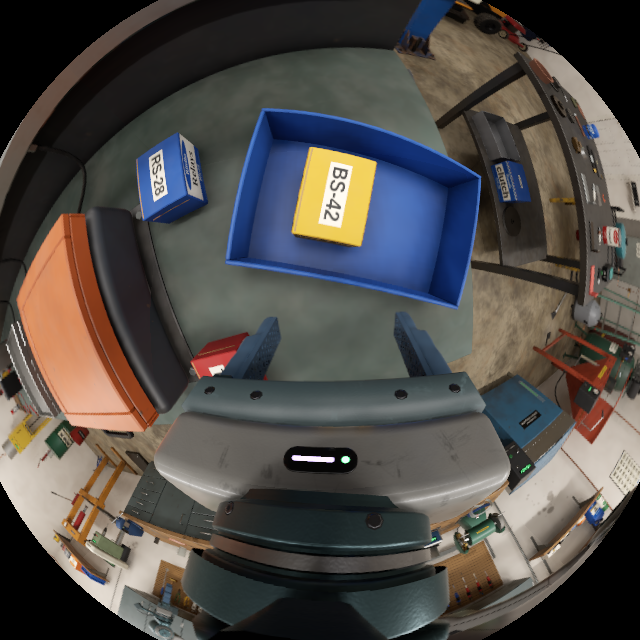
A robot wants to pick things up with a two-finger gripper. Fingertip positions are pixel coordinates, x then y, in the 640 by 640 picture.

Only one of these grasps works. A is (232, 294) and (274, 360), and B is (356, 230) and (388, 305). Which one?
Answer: B

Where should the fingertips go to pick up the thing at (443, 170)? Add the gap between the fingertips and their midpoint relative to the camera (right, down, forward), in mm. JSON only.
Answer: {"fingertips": [[348, 291], [360, 234]], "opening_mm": 61, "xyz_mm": [35, -58, 211]}

